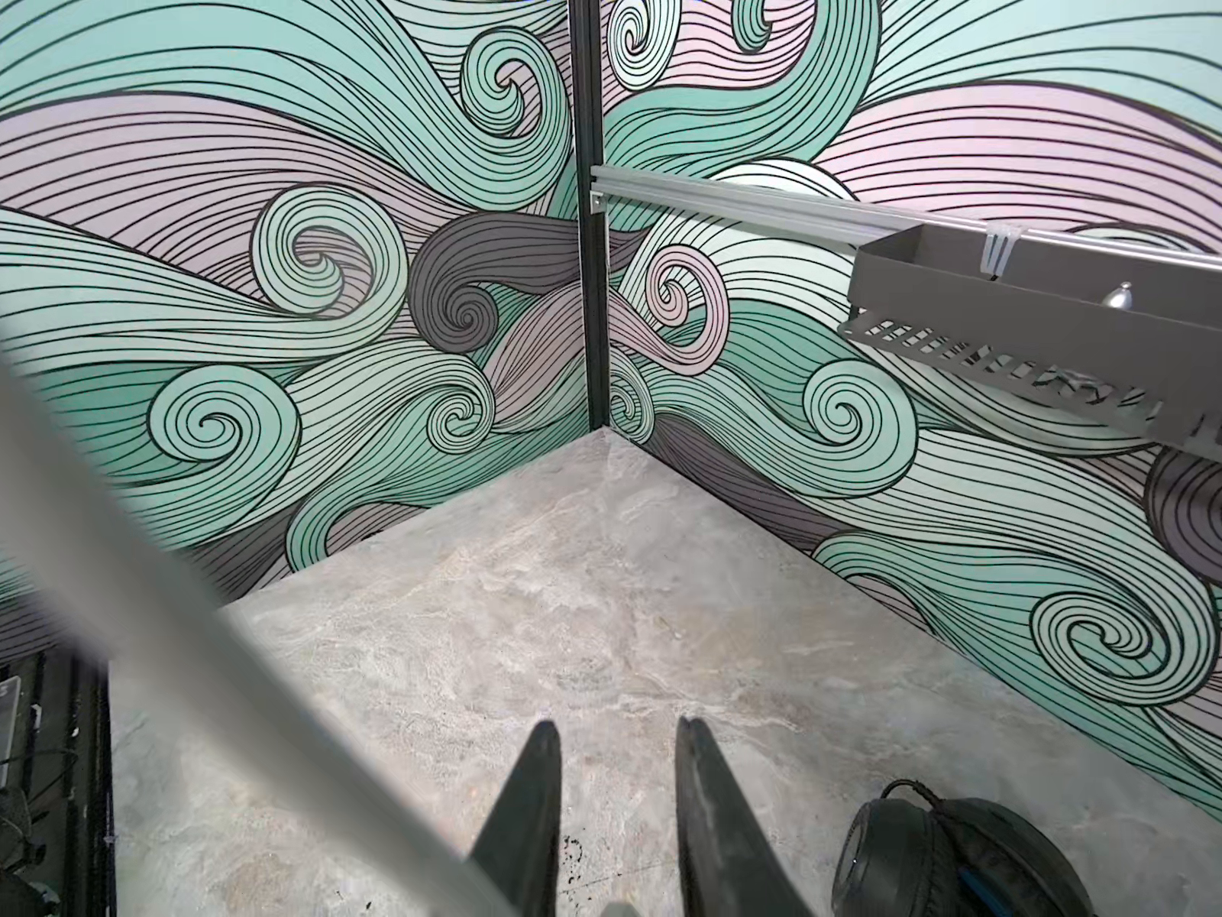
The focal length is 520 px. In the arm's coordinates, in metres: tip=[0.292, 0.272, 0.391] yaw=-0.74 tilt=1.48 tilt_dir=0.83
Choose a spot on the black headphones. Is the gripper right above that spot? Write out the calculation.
Black headphones: at (964, 861)
Going straight down, the gripper lands: below the image
Offset right in the image ≈ 0.237 m
Offset up in the image ≈ 0.100 m
Image right, in the arm's axes = (cos(yaw), sin(yaw)) = (cos(-0.74), sin(-0.74)) = (0.738, -0.674)
Image up, in the arm's axes = (-sin(yaw), cos(yaw)) = (0.674, 0.738)
Move = offset right * image right + offset up * image up = 0.237 * (0.738, -0.674) + 0.100 * (0.674, 0.738) = (0.242, -0.086) m
New position = tip + move = (0.292, 0.272) + (0.242, -0.086) = (0.534, 0.186) m
Length of the move = sqrt(0.242^2 + (-0.086)^2) = 0.257 m
Lined up (within 0.02 m)? 0.257 >= 0.02, so no
